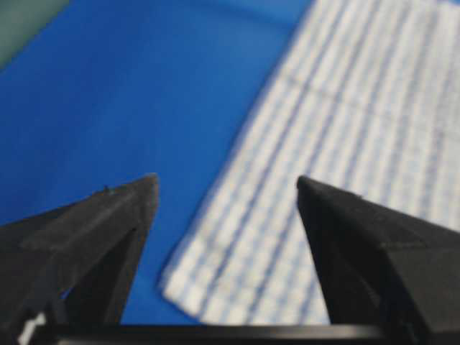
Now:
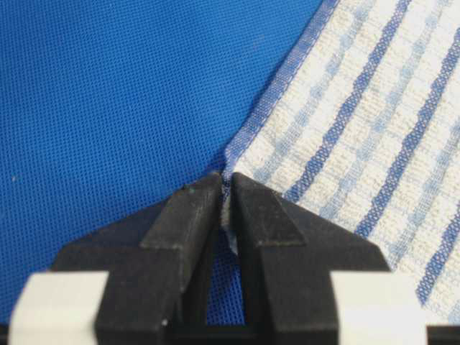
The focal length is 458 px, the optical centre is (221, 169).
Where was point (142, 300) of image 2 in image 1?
on the gripper
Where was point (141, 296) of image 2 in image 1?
on the gripper
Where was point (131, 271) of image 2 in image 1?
on the gripper
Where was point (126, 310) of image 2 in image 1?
on the gripper
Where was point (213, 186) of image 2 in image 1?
on the gripper
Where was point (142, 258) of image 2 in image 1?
on the gripper
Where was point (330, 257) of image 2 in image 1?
on the gripper
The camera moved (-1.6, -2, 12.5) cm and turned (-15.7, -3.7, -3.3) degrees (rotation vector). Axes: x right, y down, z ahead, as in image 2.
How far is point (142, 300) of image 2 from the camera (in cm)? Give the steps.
In image 1: it moves with the camera, so can't triangulate
Depth ~ 7.8 cm
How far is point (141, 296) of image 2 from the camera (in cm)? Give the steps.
In image 1: it moves with the camera, so can't triangulate
Depth ~ 7.9 cm
